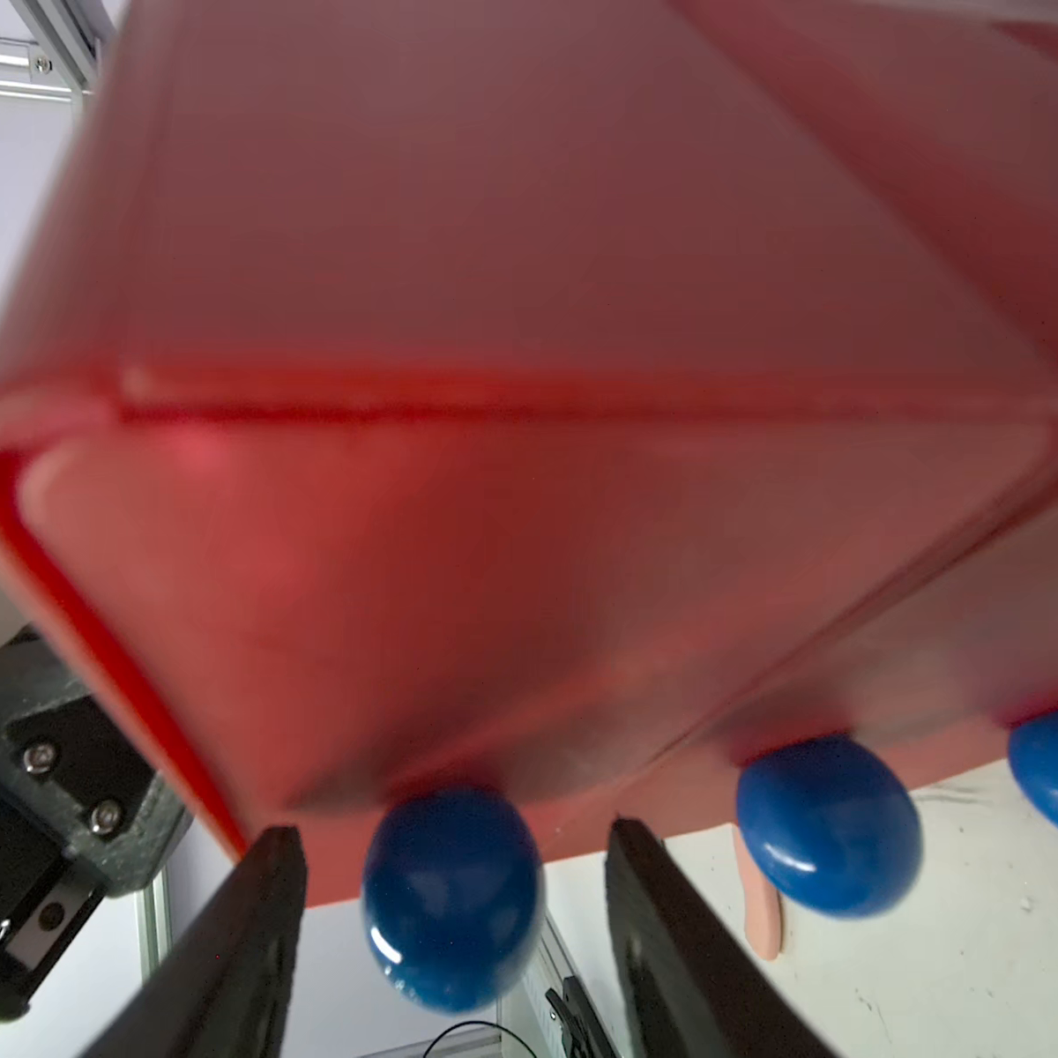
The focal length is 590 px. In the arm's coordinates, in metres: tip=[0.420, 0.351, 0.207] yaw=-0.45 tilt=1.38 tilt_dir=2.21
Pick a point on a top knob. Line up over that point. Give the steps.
Top knob: at (449, 897)
Spot straight below the gripper: (448, 856)
Gap right in the picture ~ 0.007 m
Gap up in the picture ~ -0.002 m
Picture right, in the arm's axes = (cos(yaw), sin(yaw)) = (cos(-0.45), sin(-0.45)) = (0.900, -0.435)
Picture up, in the arm's axes = (-sin(yaw), cos(yaw)) = (0.435, 0.900)
Move = gap right * picture right + gap up * picture up = 0.007 * (0.900, -0.435) + (-0.002) * (0.435, 0.900) = (0.005, -0.005) m
Target = tip + move = (0.420, 0.351) + (0.005, -0.005) = (0.425, 0.346) m
Distance to move = sqrt(0.005**2 + (-0.005)**2) = 0.007 m
Lined up before the move (within 0.02 m)? 0.007 < 0.02, so yes
